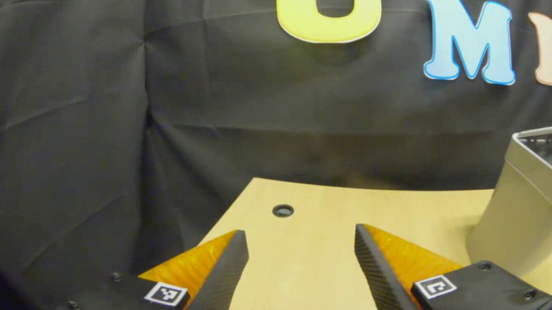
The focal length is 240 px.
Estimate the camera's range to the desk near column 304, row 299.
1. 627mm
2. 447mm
2

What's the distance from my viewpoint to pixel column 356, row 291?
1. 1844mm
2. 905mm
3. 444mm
3

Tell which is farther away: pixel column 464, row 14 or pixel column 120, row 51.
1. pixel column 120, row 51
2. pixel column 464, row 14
1

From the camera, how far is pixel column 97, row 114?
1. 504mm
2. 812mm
2

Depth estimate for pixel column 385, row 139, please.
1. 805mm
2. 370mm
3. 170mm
1

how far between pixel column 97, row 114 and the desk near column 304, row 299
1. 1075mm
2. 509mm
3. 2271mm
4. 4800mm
1

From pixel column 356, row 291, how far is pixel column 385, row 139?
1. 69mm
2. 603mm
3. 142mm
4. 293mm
2

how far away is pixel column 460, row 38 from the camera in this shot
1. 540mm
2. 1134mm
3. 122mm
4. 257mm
1

